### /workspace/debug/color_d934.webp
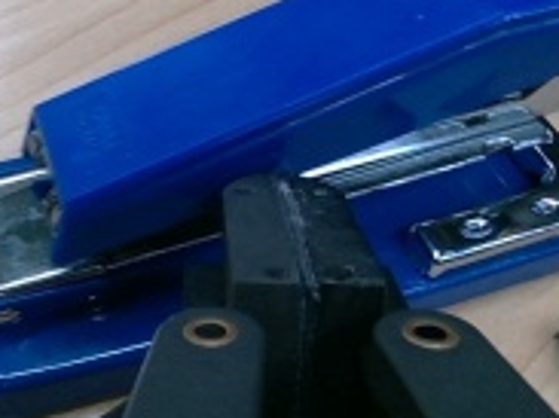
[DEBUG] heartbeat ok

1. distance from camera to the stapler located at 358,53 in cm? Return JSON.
{"answer_cm": 10.2}
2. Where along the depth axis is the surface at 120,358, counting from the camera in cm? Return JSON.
{"answer_cm": 10.6}
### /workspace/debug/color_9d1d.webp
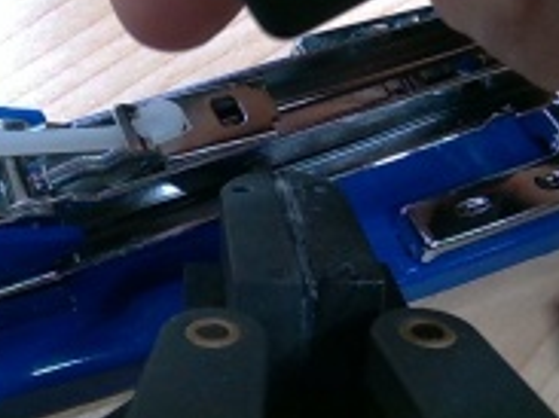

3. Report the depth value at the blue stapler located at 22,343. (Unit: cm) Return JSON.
{"answer_cm": 9.9}
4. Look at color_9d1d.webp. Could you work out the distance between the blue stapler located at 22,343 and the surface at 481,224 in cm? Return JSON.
{"answer_cm": 7.9}
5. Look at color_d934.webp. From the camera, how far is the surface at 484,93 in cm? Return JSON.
{"answer_cm": 11.3}
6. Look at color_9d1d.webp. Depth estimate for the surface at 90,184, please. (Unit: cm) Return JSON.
{"answer_cm": 9.4}
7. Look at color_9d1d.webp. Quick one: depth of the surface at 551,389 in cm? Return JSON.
{"answer_cm": 11.8}
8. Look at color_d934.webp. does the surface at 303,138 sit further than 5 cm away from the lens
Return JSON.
{"answer": true}
